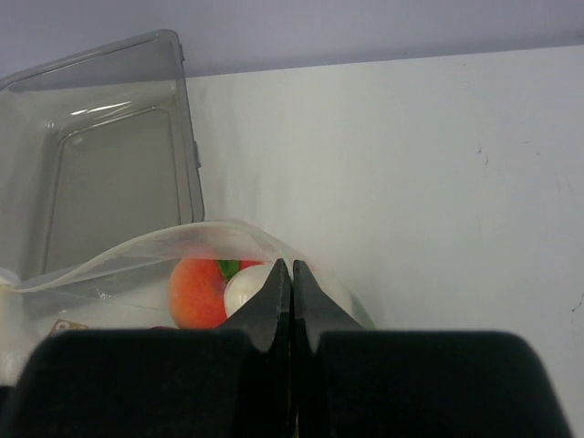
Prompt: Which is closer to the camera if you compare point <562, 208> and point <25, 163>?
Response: Point <562, 208>.

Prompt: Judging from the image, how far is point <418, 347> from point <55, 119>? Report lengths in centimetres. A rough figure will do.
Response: 72 cm.

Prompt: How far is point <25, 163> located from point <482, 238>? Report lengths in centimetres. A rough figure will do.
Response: 64 cm.

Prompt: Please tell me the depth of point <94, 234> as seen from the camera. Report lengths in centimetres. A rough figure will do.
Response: 47 cm.

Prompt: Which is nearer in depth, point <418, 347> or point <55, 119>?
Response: Point <418, 347>.

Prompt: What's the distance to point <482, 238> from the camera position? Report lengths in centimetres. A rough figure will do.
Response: 38 cm.

